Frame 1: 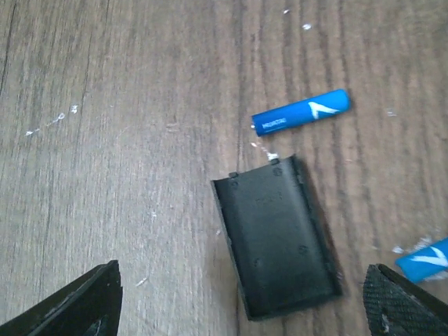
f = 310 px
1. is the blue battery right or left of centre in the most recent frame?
right
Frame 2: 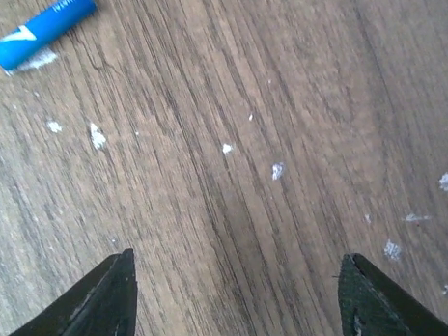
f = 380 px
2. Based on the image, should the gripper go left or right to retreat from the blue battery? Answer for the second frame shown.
right
